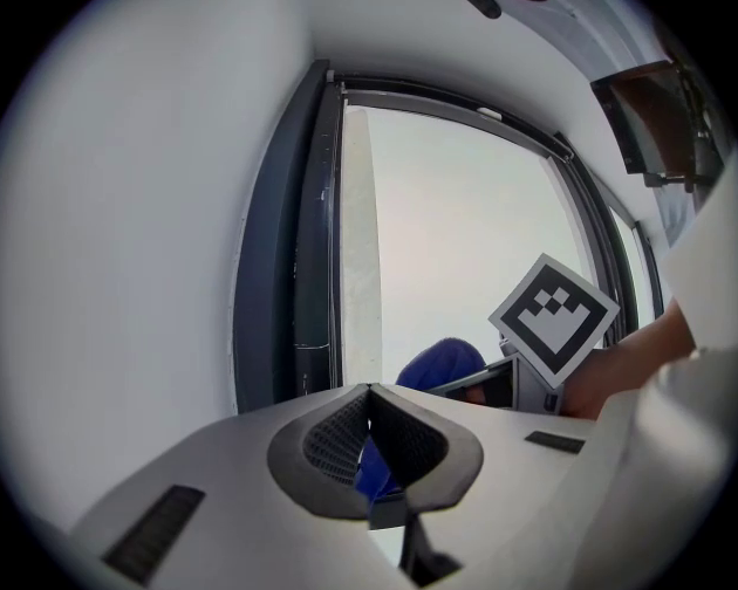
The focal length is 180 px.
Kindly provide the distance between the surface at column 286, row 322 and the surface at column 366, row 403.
9.6 cm.
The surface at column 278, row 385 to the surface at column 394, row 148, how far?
46.5 cm.
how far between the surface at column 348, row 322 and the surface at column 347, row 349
3.9 cm.
